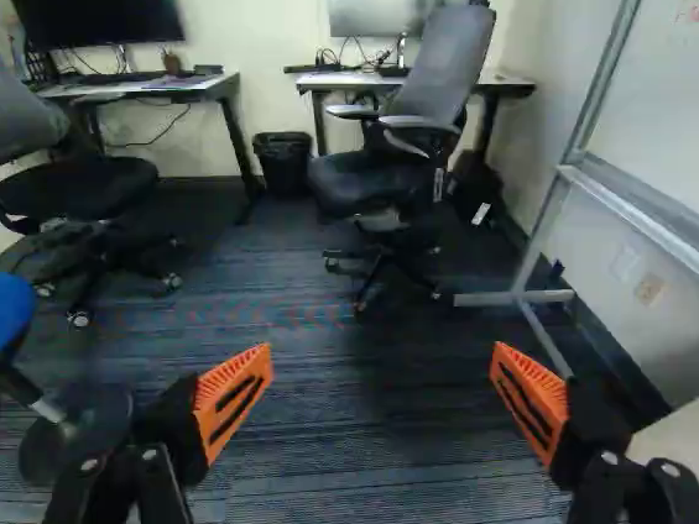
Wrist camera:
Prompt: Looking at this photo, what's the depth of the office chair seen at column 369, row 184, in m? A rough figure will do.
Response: 1.1 m

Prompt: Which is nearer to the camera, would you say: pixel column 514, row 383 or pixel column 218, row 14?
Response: Pixel column 514, row 383

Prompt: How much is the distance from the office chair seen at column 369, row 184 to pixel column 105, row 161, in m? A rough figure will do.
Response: 1.2 m

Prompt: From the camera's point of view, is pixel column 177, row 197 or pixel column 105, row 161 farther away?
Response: Pixel column 177, row 197

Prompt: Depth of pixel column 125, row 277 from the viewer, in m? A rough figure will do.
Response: 1.6 m

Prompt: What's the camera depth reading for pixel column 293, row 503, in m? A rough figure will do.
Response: 0.8 m

